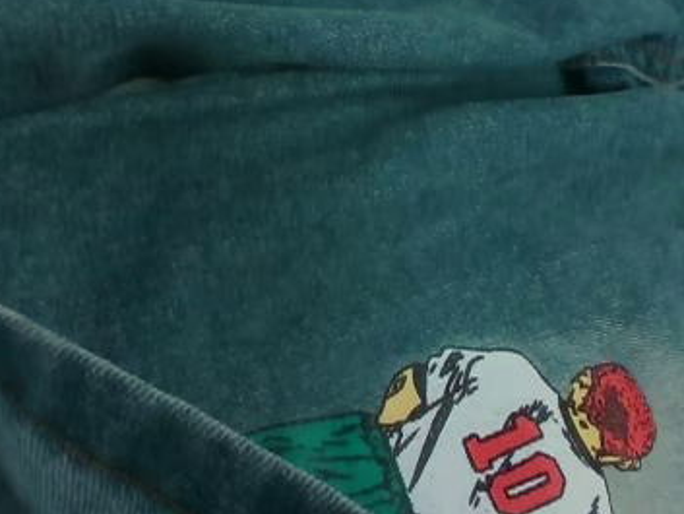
- depth to the point at column 446, row 280: 267 mm
- line length the point at column 599, row 353 to the point at column 446, row 280: 45 mm
- the point at column 599, row 353 distance from lens: 286 mm
- the point at column 305, row 22 depth from viewpoint: 249 mm
